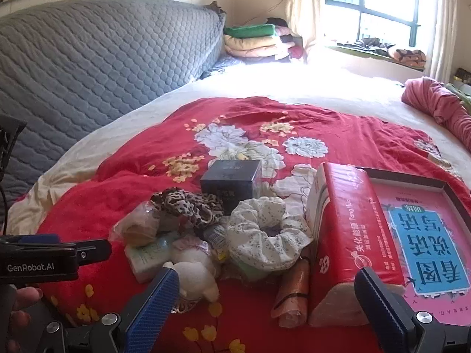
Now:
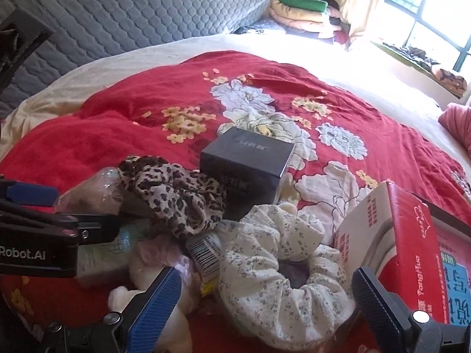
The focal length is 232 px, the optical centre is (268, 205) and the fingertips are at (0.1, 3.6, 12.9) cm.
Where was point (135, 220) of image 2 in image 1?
[167, 233]
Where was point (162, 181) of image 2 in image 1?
[182, 198]
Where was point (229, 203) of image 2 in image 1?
[226, 207]
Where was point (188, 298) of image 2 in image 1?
[211, 264]
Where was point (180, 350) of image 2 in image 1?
[211, 293]
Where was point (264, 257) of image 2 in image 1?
[248, 223]
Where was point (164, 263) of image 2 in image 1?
[193, 245]
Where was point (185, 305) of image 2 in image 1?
[210, 267]
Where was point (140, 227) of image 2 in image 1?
[171, 236]
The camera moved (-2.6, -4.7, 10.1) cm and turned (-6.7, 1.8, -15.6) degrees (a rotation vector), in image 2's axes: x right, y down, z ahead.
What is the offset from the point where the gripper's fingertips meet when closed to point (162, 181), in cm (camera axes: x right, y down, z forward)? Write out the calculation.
In image 1: (182, 198)
Lens distortion: small
With the camera's turn undone = (182, 198) rotated by (6.7, -1.8, 15.6) degrees = (181, 146)
Shift in y = 146 - 181 = -35 px
Pixels from centre = 146 - 205 = -59 px
Depth = (focal length * move down - pixels from centre * move ahead) / shift = (232 * (-4.7) - (-59) * 10.1) / (-35) = (-1090.4 - (-595.9)) / (-35) = -494.5 / (-35) = 14.1 cm
Right of the camera: about -7.0 cm
Down from the camera: about -1.6 cm
Offset = (right, down, depth) - fingertips = (-7.0, -1.6, 14.1) - (0.1, 3.6, 12.9) = (-7.1, -5.2, 1.2) cm
Between the fingers? no
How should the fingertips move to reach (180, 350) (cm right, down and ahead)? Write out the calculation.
In image 1: (211, 293)
Lens distortion: too large to triangulate
Depth by eye: about 11.5 cm
Right of the camera: about -5.5 cm
Down from the camera: about 9.0 cm
Offset = (right, down, depth) - fingertips = (-5.5, 9.0, 11.5) - (0.1, 3.6, 12.9) = (-5.6, 5.4, -1.4) cm
Between the fingers? no
